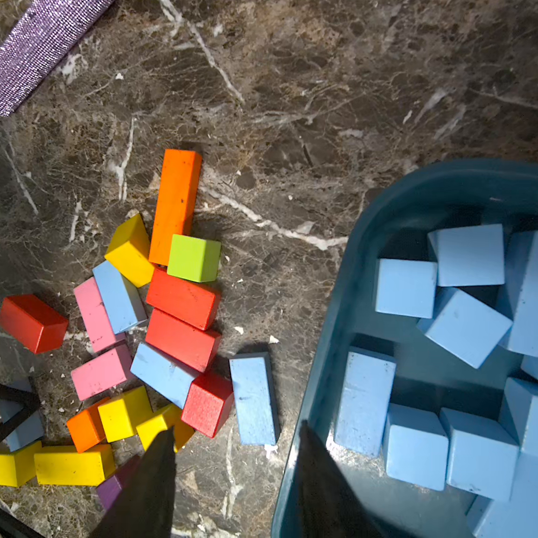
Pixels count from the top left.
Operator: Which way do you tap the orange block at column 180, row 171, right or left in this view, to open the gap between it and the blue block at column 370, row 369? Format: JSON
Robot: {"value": "left"}
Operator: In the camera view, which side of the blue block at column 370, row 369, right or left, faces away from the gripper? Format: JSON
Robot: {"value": "right"}
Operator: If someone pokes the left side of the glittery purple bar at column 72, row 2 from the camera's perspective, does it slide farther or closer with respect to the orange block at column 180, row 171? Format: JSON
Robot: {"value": "closer"}
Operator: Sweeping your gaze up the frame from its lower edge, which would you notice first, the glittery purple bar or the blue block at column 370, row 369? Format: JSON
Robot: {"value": "the blue block"}
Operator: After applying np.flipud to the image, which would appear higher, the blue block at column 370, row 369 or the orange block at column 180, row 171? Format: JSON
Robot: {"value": "the blue block"}
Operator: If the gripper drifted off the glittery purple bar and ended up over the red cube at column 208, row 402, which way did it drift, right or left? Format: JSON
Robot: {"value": "right"}
